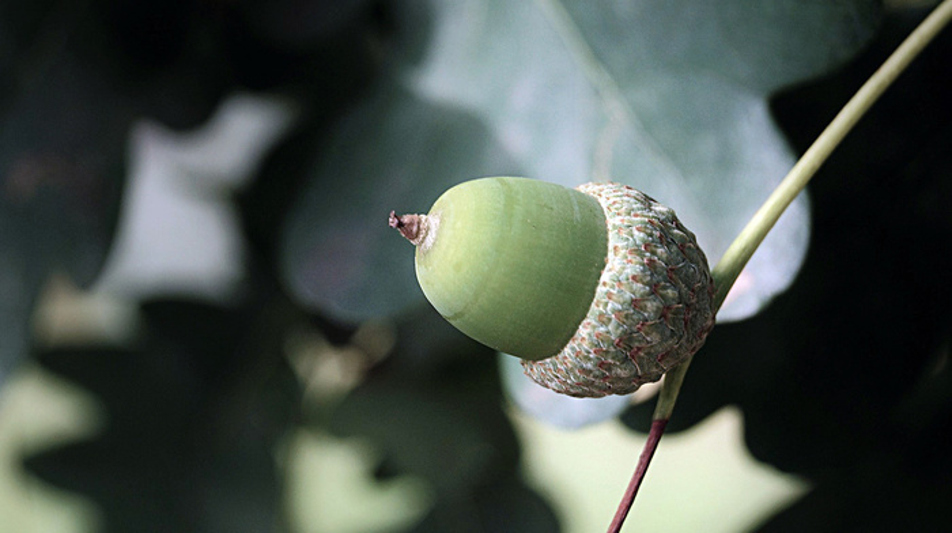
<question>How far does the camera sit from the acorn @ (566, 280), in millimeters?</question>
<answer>89</answer>
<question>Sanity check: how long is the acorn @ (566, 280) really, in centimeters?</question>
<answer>2.5</answer>
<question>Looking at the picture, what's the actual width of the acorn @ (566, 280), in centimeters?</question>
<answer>1.5</answer>
